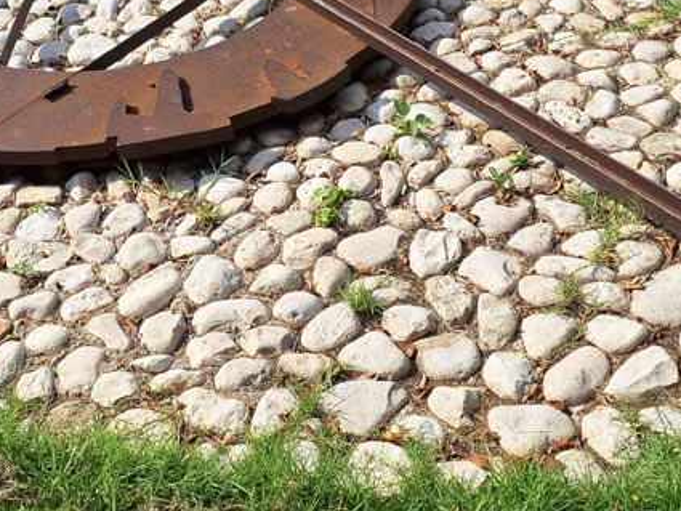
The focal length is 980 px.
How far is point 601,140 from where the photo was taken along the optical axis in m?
3.17

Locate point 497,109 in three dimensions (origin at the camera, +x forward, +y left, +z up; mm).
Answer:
(2961, -481, 447)

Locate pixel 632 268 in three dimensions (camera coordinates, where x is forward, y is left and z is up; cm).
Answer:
(272, -81, -3)

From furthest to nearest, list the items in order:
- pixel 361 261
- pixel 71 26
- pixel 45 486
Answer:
pixel 71 26, pixel 361 261, pixel 45 486

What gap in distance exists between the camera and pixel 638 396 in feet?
7.92

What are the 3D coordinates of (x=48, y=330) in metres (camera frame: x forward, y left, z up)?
(2.78, 0.82, -0.21)

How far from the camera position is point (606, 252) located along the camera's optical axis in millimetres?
2775

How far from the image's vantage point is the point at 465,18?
3822mm

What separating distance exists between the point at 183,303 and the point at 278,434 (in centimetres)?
57

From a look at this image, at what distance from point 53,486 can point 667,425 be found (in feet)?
4.80

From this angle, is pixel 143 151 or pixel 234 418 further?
pixel 143 151

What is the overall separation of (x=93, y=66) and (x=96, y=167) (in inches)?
19.3

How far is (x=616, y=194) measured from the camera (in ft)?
9.07

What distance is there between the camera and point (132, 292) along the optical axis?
9.35 feet

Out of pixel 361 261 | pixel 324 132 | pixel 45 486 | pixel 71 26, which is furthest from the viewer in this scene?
pixel 71 26

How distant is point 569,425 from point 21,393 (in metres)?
1.42

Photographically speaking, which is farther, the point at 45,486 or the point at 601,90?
the point at 601,90

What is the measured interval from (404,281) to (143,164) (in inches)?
41.8

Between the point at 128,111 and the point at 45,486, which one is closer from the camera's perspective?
the point at 45,486

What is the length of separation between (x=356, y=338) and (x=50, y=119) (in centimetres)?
141

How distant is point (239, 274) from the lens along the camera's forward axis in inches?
113

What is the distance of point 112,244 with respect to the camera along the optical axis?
303 centimetres

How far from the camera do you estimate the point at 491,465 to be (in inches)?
91.0
